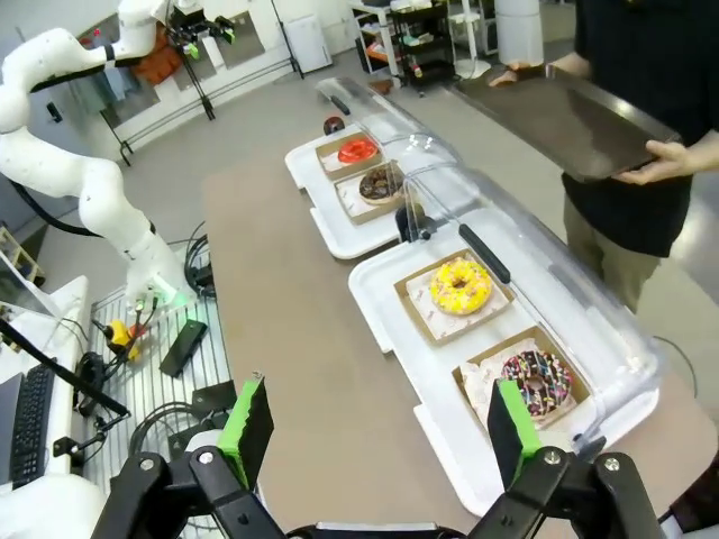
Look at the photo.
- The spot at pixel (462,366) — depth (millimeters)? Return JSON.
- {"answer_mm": 553}
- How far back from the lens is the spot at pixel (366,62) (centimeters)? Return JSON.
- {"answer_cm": 334.9}
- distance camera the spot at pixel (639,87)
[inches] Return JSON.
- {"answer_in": 21.3}
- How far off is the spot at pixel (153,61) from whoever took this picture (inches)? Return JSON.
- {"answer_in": 121.2}
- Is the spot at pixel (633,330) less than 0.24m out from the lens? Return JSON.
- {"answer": false}
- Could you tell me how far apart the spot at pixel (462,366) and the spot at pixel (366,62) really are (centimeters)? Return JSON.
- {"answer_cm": 349.6}
